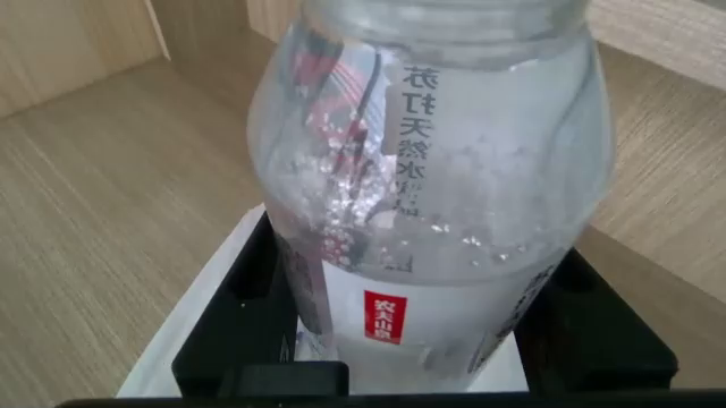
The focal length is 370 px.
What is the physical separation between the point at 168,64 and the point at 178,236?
0.973 feet

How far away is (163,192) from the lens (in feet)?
1.277

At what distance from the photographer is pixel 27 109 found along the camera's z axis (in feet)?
1.457

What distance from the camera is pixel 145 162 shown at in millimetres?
411

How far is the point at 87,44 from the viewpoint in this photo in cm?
45.6

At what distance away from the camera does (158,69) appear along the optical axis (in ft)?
1.684

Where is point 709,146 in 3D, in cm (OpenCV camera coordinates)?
(26.7, -4.0, 28.0)

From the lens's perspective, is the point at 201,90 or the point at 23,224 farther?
the point at 201,90

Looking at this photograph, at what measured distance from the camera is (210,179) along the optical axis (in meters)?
0.404

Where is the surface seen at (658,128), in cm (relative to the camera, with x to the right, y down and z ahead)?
(23.9, -5.7, 29.3)

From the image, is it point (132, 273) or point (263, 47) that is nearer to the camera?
point (132, 273)

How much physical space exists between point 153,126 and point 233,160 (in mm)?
114

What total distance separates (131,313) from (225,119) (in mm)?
251

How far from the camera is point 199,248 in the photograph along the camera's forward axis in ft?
1.155

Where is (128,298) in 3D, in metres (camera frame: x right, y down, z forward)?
(-0.199, 0.085, 0.317)

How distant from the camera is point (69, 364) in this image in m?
0.282

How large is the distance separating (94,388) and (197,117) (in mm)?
309

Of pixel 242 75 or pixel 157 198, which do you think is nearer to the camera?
pixel 157 198

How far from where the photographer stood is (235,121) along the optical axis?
46.3cm

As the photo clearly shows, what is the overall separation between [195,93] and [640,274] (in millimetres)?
559
